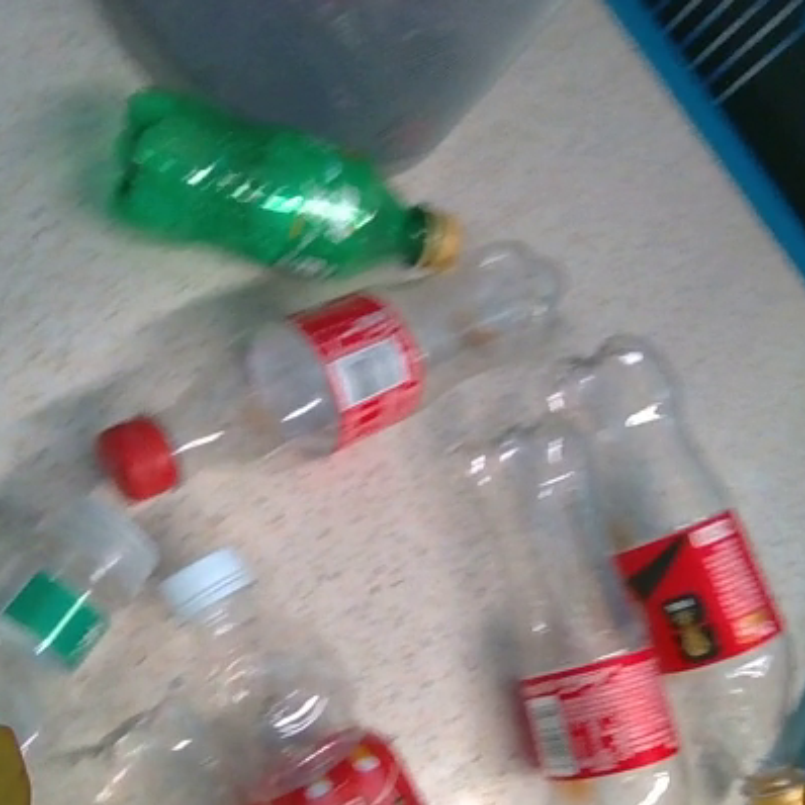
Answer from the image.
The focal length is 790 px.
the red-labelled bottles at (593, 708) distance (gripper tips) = 25.6 cm
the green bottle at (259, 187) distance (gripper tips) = 29.1 cm
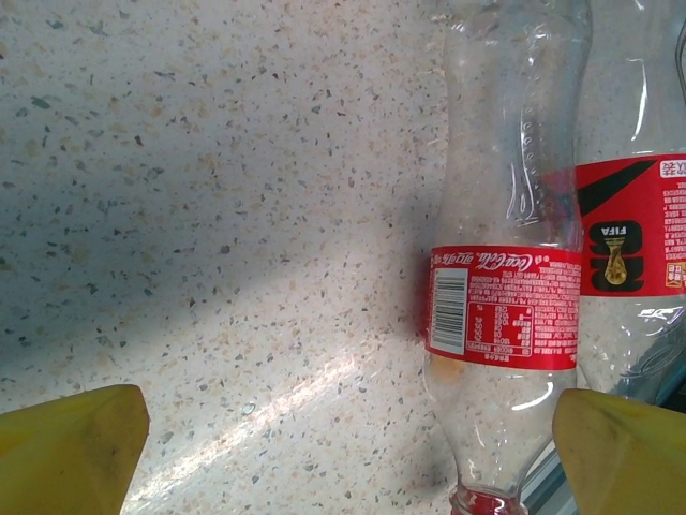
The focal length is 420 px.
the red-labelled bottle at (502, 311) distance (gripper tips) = 8.6 cm
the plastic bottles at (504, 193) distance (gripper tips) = 11.6 cm
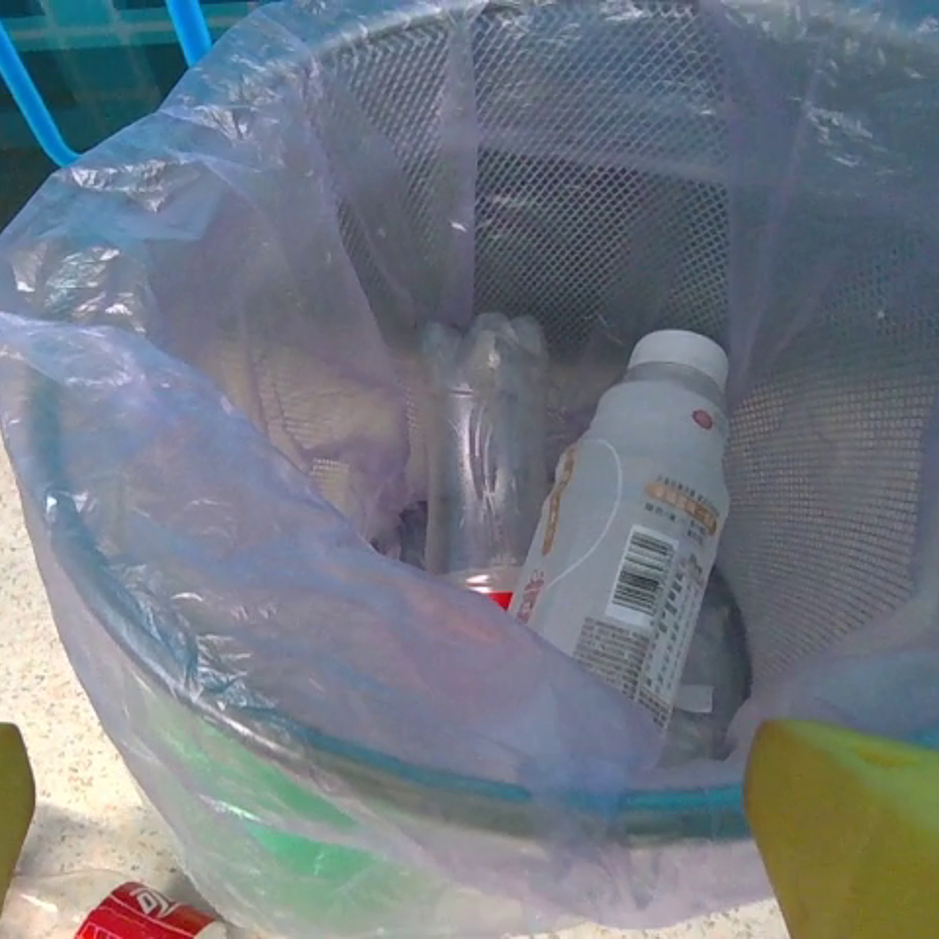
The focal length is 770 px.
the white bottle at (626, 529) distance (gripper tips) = 21.1 cm
